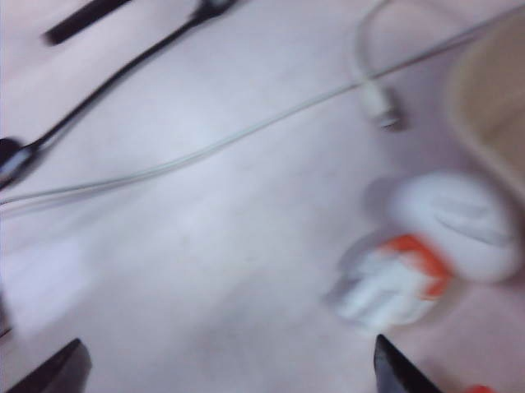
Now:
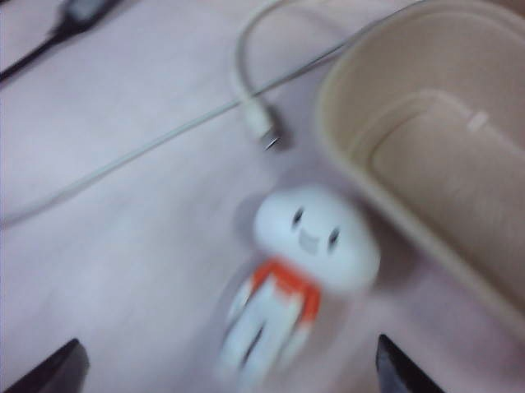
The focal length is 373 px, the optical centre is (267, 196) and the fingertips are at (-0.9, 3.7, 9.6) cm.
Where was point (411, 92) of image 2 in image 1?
out of view
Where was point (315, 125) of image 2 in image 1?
[445, 102]
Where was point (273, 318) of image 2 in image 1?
[398, 285]
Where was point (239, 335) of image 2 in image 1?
[360, 294]
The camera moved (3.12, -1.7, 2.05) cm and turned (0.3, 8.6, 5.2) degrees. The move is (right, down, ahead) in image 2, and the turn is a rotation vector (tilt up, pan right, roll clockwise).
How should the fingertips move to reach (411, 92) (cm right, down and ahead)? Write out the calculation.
Same point in image 1: out of view, so can't triangulate
Depth: about 20.7 cm
Right of the camera = (x - centre x) * depth / focal length = (411 - 267) * 20.7 / 373 = 8.0 cm
Down from the camera = (y - centre y) * depth / focal length = (92 - 196) * 20.7 / 373 = -5.8 cm
From the fingertips = (right, down, depth) - fingertips = (8.0, -5.8, 20.7) - (-0.9, 3.7, 9.6) = (8.9, -9.5, 11.1) cm
Between the fingers? no
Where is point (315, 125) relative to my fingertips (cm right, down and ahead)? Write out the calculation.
Same point in image 1: (445, 102)
Lens distortion: small
Corrected for the turn = (445, 102) rotated by (-0.3, -8.6, -5.2) degrees = (372, 97)
Shift in x = 372 - 315 = 57 px
Pixels from centre = 372 - 267 = 105 px
Depth = (focal length * move right - pixels from centre * move ahead) / shift = (373 * 3.12 - 105 * 2.05) / 57 = (1163.76 - 215.25) / 57 = 948.51 / 57 = 16.6 cm
Right of the camera = (x - centre x) * depth / focal length = (315 - 267) * 16.6 / 373 = 2.1 cm
Down from the camera = (y - centre y) * depth / focal length = (125 - 196) * 16.6 / 373 = -3.2 cm
From the fingertips = (right, down, depth) - fingertips = (2.1, -3.2, 16.6) - (-0.9, 3.7, 9.6) = (3.0, -6.9, 7.0) cm
Between the fingers? no
